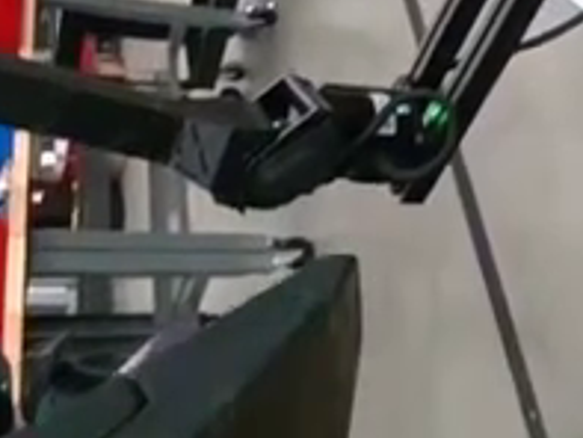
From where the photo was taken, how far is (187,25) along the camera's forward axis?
4.09 metres

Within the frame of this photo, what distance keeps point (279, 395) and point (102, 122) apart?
56.5cm

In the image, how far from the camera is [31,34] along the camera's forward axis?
3.94 meters

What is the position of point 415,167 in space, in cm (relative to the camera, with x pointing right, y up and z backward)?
(8.8, 3.6, -67.9)

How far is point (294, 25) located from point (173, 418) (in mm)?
4022

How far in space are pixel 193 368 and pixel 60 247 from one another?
346.2cm

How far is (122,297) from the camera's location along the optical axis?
405.2cm

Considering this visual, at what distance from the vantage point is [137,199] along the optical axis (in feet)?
14.18

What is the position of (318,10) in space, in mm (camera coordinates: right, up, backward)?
(107, 802, -3720)

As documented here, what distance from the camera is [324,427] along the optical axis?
93 millimetres

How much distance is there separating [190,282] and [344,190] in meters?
0.69

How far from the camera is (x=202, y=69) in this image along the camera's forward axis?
432.0 cm

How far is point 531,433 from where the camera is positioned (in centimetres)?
213.1

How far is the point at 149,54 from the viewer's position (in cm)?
422.4

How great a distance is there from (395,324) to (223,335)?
284.2cm

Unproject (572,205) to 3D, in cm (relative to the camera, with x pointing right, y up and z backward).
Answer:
(60.1, 2.5, -200.1)

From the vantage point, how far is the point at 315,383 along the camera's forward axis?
0.297 ft
